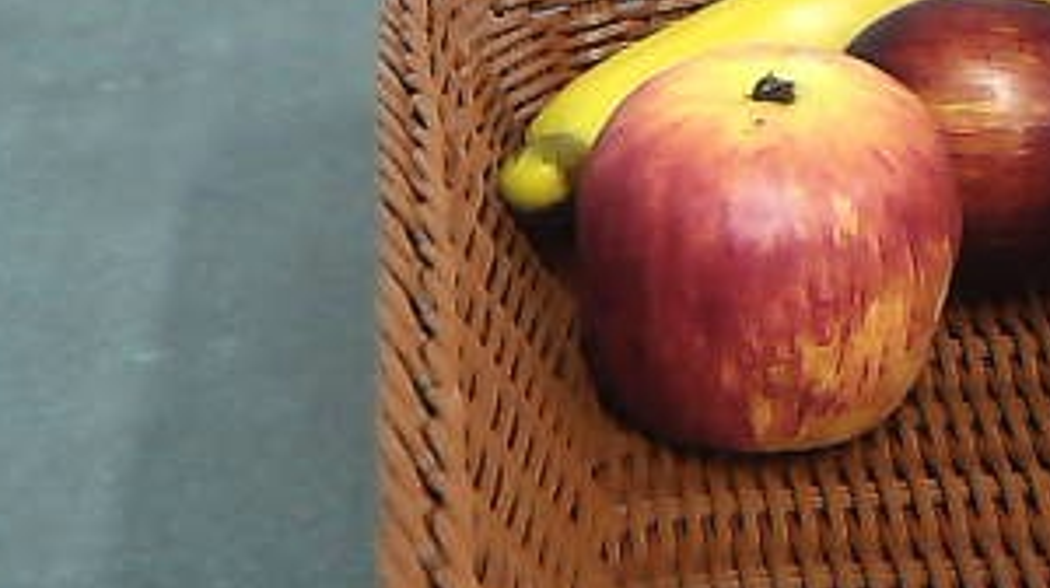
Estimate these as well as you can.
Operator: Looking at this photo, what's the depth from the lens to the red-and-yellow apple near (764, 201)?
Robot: approx. 26.7 cm
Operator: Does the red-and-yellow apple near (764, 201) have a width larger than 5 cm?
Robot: yes
